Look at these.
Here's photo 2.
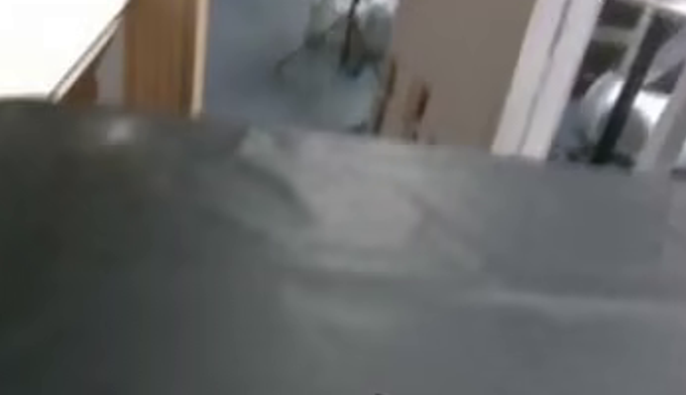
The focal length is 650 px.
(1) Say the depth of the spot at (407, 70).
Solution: Around 158.6 cm.
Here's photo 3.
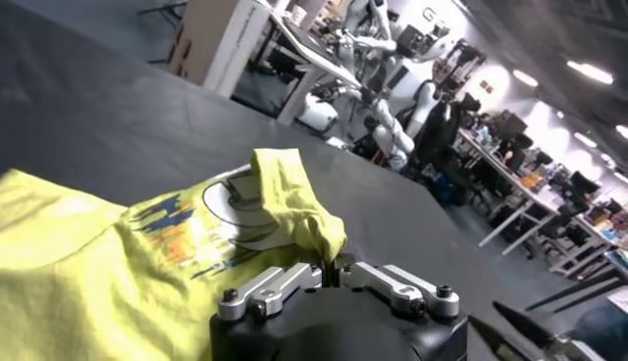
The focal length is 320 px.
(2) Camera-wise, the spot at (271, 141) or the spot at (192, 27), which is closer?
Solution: Going with the spot at (271, 141).
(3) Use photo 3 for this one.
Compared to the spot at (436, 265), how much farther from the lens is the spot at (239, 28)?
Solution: The spot at (239, 28) is farther by 53.4 cm.
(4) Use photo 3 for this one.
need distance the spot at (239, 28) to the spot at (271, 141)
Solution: I'd say 76.7 cm.
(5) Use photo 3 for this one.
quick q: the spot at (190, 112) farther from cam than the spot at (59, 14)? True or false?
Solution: False
